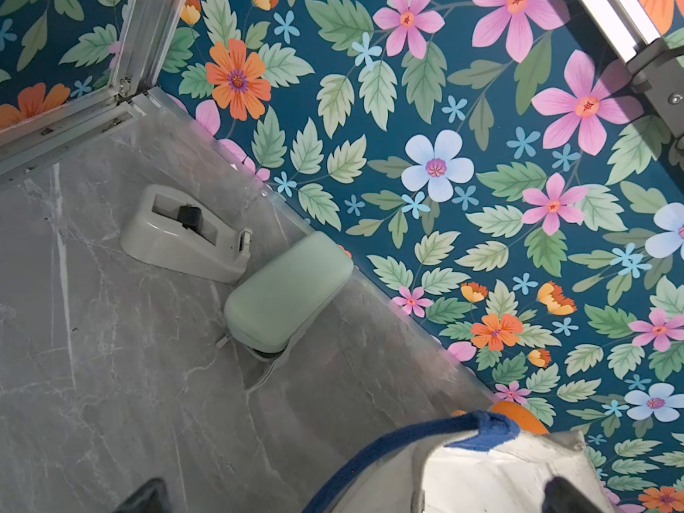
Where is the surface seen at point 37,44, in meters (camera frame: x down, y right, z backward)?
(-0.179, -0.273, -0.381)

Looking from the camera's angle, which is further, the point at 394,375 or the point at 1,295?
the point at 394,375

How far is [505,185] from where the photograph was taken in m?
0.470

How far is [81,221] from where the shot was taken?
0.382m

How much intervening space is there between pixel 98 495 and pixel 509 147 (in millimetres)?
488

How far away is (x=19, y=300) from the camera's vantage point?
0.321 meters

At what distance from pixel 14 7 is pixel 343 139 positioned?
316 mm

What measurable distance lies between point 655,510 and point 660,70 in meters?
0.767

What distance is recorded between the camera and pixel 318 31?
44.7 centimetres

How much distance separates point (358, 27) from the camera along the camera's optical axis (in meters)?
0.431

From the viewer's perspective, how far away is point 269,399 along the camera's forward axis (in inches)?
15.58

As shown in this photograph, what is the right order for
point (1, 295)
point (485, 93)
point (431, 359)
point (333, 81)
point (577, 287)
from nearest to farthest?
point (1, 295) < point (485, 93) < point (333, 81) < point (577, 287) < point (431, 359)

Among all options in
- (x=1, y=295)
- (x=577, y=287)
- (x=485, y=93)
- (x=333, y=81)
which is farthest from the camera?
(x=577, y=287)

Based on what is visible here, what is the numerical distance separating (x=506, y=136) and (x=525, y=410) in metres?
0.335

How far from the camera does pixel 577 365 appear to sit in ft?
1.882

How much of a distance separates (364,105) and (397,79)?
0.161 ft

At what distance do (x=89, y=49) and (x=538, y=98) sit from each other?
473 millimetres

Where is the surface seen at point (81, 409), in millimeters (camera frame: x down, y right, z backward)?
(110, -197, -306)

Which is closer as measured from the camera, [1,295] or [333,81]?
[1,295]

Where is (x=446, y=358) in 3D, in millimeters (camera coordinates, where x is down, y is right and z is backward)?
(152, 165, -602)

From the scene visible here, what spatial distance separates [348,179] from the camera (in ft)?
1.747

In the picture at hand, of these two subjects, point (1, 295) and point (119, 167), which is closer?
point (1, 295)

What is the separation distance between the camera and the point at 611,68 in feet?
1.230
